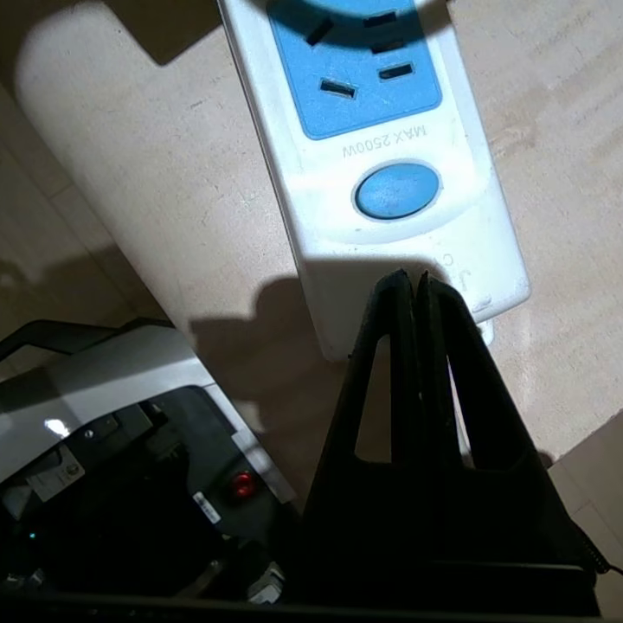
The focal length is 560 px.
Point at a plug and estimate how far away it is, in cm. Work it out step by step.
Pixel: (351, 46)
Edges: (285, 74), (422, 35)
Span in pixels = √((422 − 285)² + (74 − 35)²) = 142 px
Actual span ≈ 3.4 cm
Depth = focal length × actual span / span in pixels = 560 × 3.4 / 142 = 13.4 cm
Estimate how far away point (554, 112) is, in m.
0.174
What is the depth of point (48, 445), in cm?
62.4
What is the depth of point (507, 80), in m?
0.173
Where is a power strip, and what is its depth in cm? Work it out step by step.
Pixel: (359, 96)
Edges: (274, 184), (480, 122)
Span in pixels = √((480 − 274)² + (184 − 122)²) = 215 px
Actual span ≈ 5.1 cm
Depth = focal length × actual span / span in pixels = 560 × 5.1 / 215 = 13.3 cm
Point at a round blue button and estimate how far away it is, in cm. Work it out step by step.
Pixel: (398, 189)
Edges: (355, 198), (437, 184)
Span in pixels = √((437 − 355)² + (198 − 184)²) = 83 px
Actual span ≈ 2.0 cm
Depth = focal length × actual span / span in pixels = 560 × 2.0 / 83 = 13.5 cm
